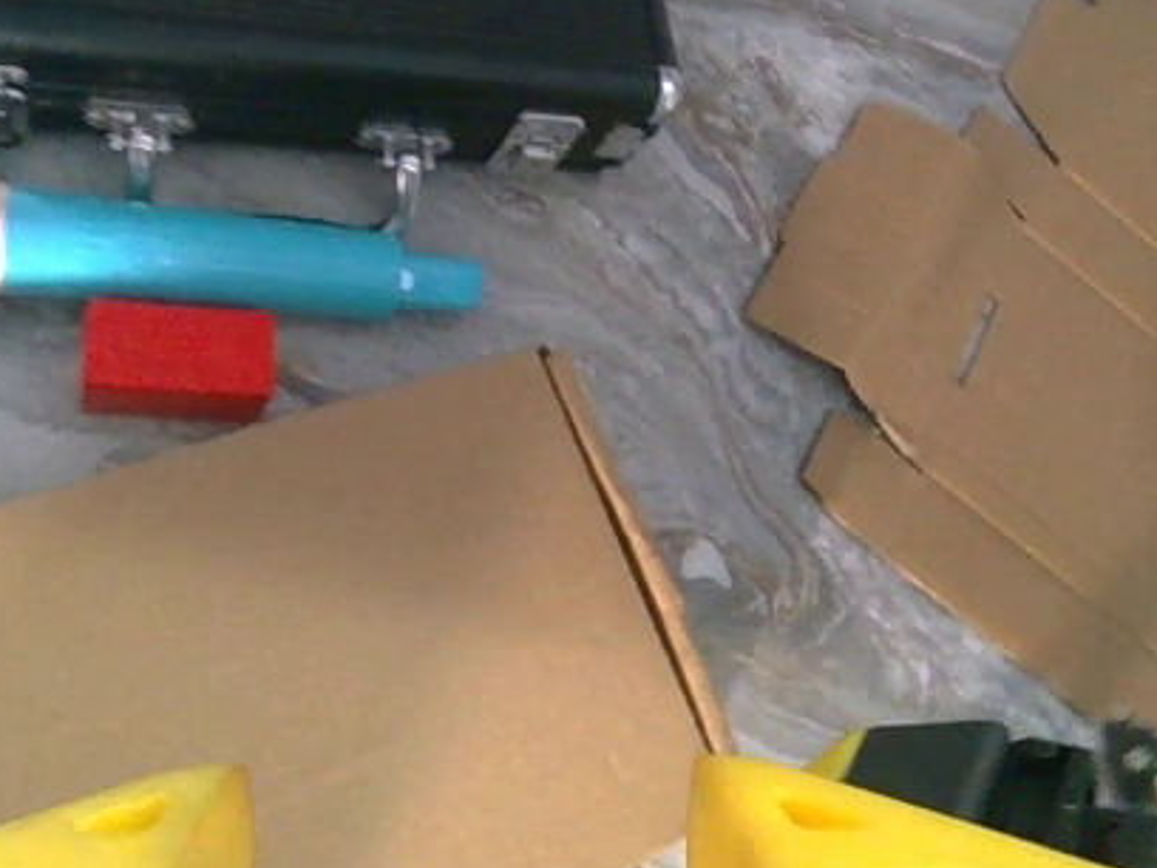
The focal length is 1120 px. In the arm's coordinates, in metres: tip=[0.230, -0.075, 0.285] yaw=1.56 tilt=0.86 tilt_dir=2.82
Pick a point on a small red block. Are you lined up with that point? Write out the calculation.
Small red block: at (177, 358)
Where the gripper would land, going straight down: (158, 822)
Gap right in the picture: about -0.010 m
Gap up in the picture: about 0.139 m
Picture right, in the arm's axes = (cos(yaw), sin(yaw)) = (cos(1.56), sin(1.56)) = (0.011, 1.000)
Picture up, in the arm's axes = (-sin(yaw), cos(yaw)) = (-1.000, 0.011)
Move = gap right * picture right + gap up * picture up = -0.010 * (0.011, 1.000) + 0.139 * (-1.000, 0.011) = (-0.139, -0.008) m
Target = tip + move = (0.230, -0.075) + (-0.139, -0.008) = (0.091, -0.083) m
Length of the move = sqrt((-0.139)^2 + (-0.008)^2) = 0.139 m
Lined up (within 0.02 m)? 0.139 >= 0.02, so no
